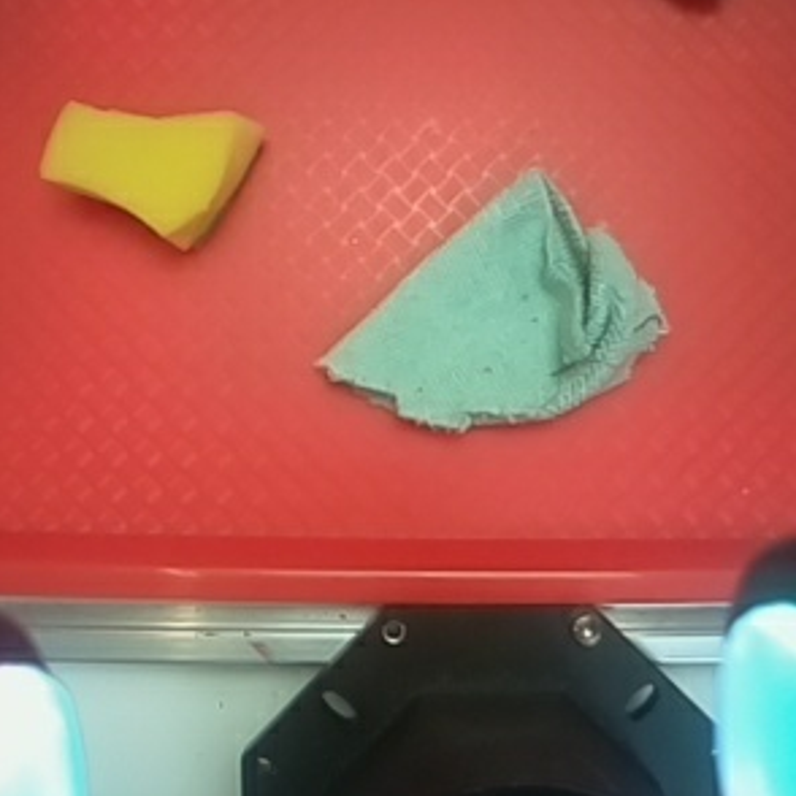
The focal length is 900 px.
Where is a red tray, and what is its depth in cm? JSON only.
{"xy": [399, 559], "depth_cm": 28.1}
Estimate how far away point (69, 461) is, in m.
0.287
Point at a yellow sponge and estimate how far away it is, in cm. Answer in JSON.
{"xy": [152, 166], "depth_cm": 26.6}
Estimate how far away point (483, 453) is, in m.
0.290
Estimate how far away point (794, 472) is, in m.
0.292
